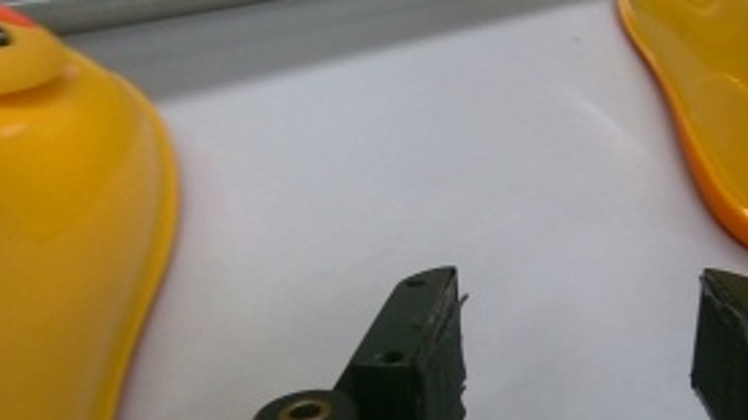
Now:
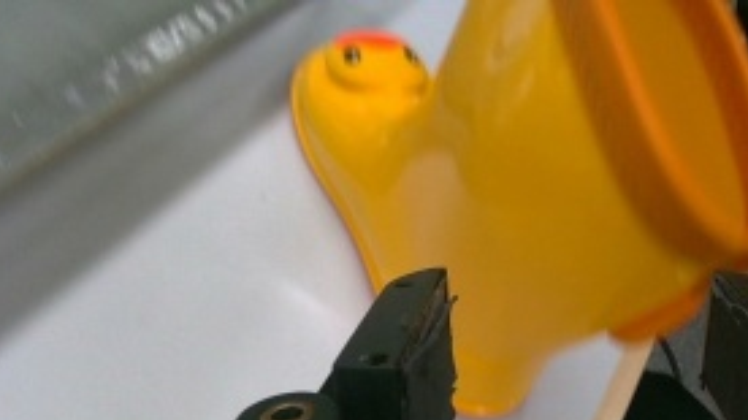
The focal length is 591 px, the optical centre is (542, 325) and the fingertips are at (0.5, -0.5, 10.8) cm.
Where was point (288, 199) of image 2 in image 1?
[598, 42]
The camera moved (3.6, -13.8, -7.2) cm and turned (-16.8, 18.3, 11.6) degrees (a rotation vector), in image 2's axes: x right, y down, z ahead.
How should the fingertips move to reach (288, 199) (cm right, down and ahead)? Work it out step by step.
In image 1: (598, 42)
Lens distortion: small
With the camera's turn undone = (598, 42) rotated by (16.8, -18.3, -11.6) degrees = (301, -220)
Shift in y = -220 - 199 = -419 px
Pixels from centre = -220 - 325 = -545 px
Depth = (focal length * move down - pixels from centre * move ahead) / shift = (591 * (-13.8) - (-545) * (-7.2)) / (-419) = (-8155.8 - 3924) / (-419) = -12079.8 / (-419) = 28.8 cm
Right of the camera = (x - centre x) * depth / focal length = (288 - 542) * 28.8 / 591 = -12.4 cm
Down from the camera = (y - centre y) * depth / focal length = (199 - 325) * 28.8 / 591 = -6.1 cm
Offset = (right, down, depth) - fingertips = (-12.4, -6.1, 28.8) - (0.5, -0.5, 10.8) = (-12.9, -5.6, 18.0) cm
If I closed now, would that point be between the fingertips? no
